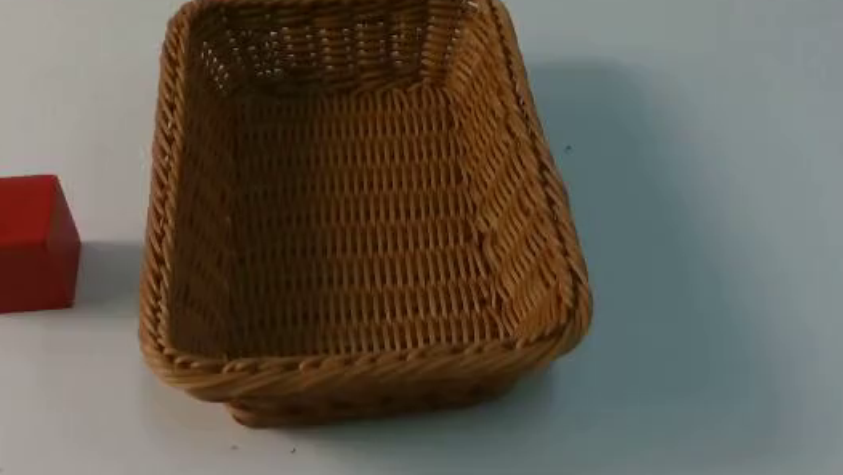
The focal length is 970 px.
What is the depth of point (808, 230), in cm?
54.9
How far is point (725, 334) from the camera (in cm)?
50.0
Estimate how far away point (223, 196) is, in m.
0.547
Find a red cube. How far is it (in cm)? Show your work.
Position in the image: (12, 241)
Opposite edges: (7, 178), (16, 311)
Size in pixels = sqrt((16 - 7)^2 + (311 - 178)^2) = 133 px
Actual size ≈ 6.8 cm
Distance from the camera = focal length * actual size / size in pixels = 970 * 6.8 / 133 = 49.6 cm
